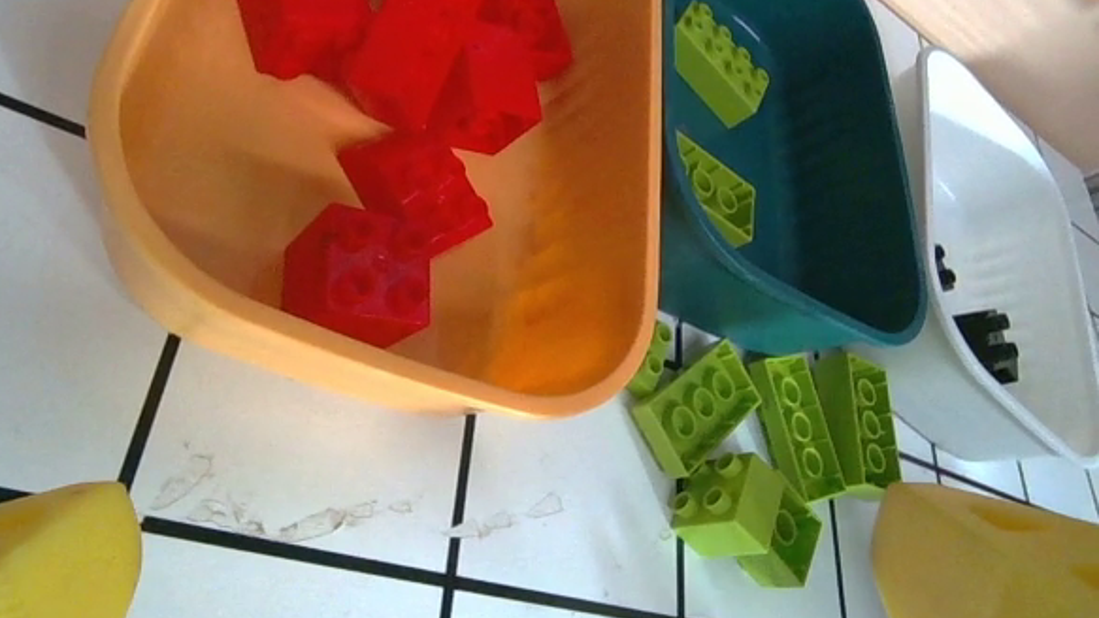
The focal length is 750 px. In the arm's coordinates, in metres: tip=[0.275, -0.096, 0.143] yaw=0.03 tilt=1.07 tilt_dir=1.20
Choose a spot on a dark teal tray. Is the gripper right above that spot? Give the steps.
Dark teal tray: pixel (836, 234)
Where the gripper would land: (201, 573)
Gap right in the image ≈ 0.277 m
Gap up in the image ≈ 0.166 m
Image right, in the arm's axes = (cos(yaw), sin(yaw)) = (cos(0.03), sin(0.03)) = (1.000, 0.030)
Image up, in the arm's axes = (-sin(yaw), cos(yaw)) = (-0.030, 1.000)
Move = gap right × image right + gap up × image up = 0.277 × (1.000, 0.030) + 0.166 × (-0.030, 1.000) = (0.272, 0.174) m
Goal = tip + move = (0.275, -0.096) + (0.272, 0.174) = (0.547, 0.078) m
Distance to move = √(0.272² + 0.174²) = 0.323 m
Lined up (within 0.02 m)? 0.323 ≥ 0.02, so no
